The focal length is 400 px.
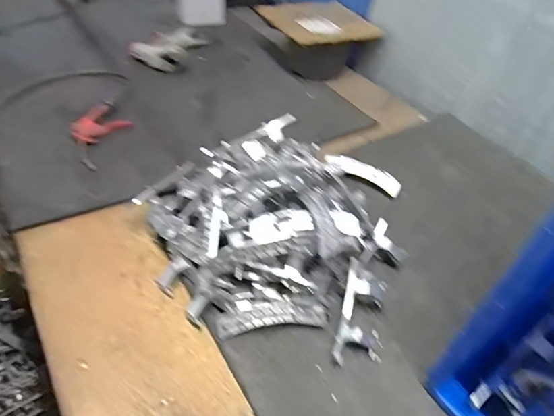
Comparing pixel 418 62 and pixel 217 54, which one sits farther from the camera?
pixel 217 54

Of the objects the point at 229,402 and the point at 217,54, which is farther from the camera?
the point at 217,54

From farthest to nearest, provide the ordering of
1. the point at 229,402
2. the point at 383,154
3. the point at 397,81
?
the point at 397,81 > the point at 383,154 > the point at 229,402

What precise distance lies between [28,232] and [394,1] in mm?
1004

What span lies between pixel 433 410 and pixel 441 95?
0.775m

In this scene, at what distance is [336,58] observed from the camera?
4.260 ft

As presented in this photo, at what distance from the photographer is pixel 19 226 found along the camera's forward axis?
66.5 cm

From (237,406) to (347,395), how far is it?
0.474 feet

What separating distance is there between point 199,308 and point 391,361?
281 mm

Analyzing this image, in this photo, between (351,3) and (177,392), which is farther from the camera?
(351,3)

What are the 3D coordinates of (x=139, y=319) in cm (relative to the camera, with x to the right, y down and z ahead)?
(-19.7, 15.9, 57.9)

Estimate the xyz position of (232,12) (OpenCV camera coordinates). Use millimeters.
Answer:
(-144, -633, 1307)

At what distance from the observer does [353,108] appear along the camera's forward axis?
1.002 m

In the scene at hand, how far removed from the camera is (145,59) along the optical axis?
107.8 cm

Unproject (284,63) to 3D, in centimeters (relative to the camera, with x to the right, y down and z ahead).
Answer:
(2.3, -44.8, 125.4)

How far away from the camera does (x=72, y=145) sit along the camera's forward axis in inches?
32.88

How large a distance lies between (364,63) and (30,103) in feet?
2.971

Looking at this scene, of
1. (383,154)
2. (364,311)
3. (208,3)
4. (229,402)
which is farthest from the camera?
(208,3)

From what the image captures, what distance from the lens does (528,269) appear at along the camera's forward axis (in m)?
0.361

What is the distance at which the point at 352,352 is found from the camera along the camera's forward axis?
1.861ft

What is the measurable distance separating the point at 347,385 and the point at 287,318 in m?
0.118

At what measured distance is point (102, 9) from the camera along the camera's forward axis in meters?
1.346

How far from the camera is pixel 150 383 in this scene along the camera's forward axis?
516mm
